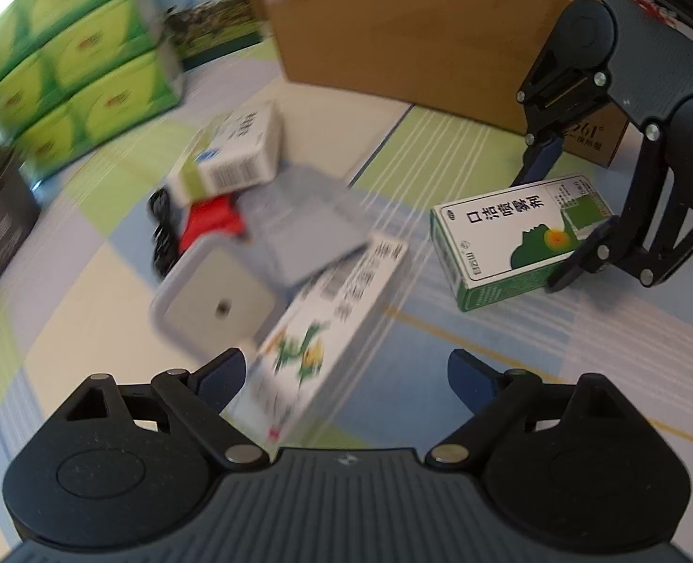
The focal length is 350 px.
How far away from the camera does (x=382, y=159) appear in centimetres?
25.6

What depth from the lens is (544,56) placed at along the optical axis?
5.52 inches

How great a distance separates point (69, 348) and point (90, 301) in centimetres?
4.3

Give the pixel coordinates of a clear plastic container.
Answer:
[303,222]

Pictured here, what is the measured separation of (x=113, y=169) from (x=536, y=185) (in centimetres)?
40.2

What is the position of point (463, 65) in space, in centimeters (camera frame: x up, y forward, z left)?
(16.6, 22.5, -9.1)

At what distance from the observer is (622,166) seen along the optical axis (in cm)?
22.3

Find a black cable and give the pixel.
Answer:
(161, 231)

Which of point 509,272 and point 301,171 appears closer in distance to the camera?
point 509,272

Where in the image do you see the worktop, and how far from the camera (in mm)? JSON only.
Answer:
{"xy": [466, 149], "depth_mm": 252}

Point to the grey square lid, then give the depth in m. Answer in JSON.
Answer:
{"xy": [212, 297], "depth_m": 0.169}

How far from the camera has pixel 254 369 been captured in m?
0.17

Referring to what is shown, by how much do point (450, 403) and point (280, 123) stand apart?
25.3 cm

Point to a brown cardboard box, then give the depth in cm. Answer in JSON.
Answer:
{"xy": [425, 38], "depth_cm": 21.9}

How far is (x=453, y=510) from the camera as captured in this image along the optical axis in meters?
0.05

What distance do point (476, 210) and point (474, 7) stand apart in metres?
0.15

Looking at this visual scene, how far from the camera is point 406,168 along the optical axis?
0.815 ft

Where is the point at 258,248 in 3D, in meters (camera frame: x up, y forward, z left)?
(0.020, 0.208, 0.053)

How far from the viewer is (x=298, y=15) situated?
25.2 cm

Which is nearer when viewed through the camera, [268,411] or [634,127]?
[268,411]

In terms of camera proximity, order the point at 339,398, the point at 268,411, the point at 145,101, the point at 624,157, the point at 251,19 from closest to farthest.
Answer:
the point at 268,411
the point at 339,398
the point at 624,157
the point at 145,101
the point at 251,19

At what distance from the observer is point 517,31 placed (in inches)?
6.87
